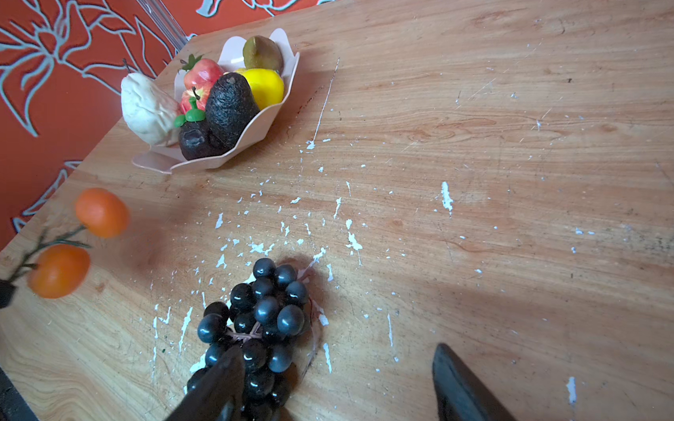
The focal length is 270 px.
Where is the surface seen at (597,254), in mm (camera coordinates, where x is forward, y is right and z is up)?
(176, 175, -28)

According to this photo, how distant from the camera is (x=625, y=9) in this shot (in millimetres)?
269

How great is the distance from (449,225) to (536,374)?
0.106m

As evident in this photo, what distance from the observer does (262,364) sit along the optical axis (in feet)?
0.566

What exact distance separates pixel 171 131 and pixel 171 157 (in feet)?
0.115

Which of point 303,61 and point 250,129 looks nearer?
point 250,129

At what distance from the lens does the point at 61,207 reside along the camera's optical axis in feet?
1.629

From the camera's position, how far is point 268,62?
360mm

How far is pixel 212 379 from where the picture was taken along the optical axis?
0.077m

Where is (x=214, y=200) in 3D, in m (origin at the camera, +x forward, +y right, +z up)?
(0.352, -0.161, 0.013)

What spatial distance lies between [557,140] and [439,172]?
9.8cm

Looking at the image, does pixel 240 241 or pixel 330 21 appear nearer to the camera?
pixel 240 241

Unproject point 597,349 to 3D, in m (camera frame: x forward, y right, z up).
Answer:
(0.154, 0.152, -0.076)

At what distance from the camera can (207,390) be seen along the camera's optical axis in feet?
0.241

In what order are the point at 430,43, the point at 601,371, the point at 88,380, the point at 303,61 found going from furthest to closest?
the point at 303,61, the point at 430,43, the point at 88,380, the point at 601,371

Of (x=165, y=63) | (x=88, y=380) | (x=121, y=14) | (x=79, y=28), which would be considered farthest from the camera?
(x=165, y=63)

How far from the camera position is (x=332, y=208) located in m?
0.276

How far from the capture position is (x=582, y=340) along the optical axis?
0.158 m

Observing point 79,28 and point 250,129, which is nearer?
point 250,129

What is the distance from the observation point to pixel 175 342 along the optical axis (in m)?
0.260

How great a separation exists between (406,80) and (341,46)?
163 mm

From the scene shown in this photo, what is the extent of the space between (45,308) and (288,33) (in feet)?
1.867

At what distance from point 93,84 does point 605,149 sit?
35.62 inches
